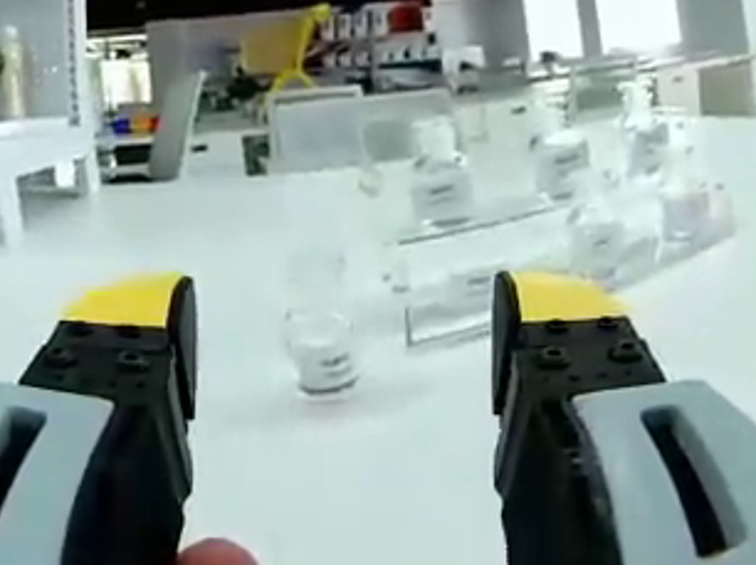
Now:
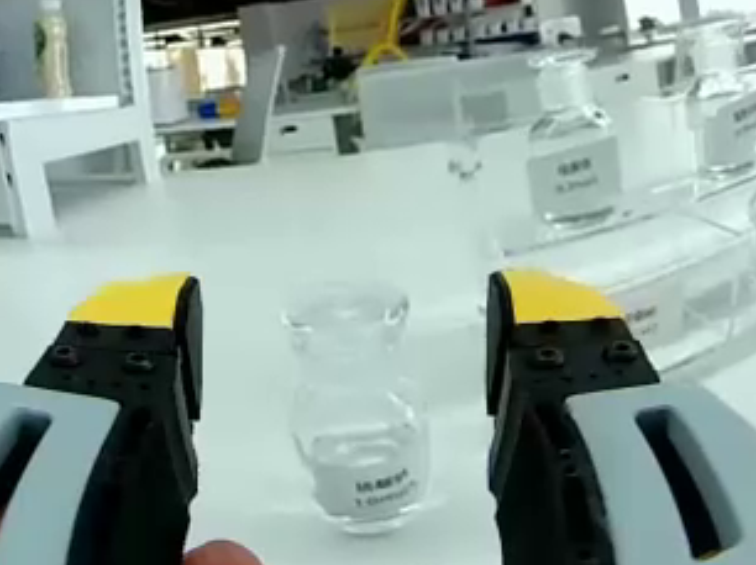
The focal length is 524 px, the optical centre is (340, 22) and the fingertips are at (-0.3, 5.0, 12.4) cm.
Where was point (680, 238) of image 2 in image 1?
[531, 243]
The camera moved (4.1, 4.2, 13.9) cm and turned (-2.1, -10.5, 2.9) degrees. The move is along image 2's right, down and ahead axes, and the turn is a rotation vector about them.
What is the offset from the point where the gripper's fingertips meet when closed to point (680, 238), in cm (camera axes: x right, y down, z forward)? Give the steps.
Match in image 1: (531, 243)
Lens distortion: too large to triangulate
Estimated depth ≈ 19.0 cm
Right of the camera ≈ 15.8 cm
Down from the camera ≈ 10.0 cm
Offset = (right, down, depth) - fingertips = (15.8, 10.0, 19.0) - (-0.3, 5.0, 12.4) = (16.1, 5.0, 6.6) cm
Between the fingers? no
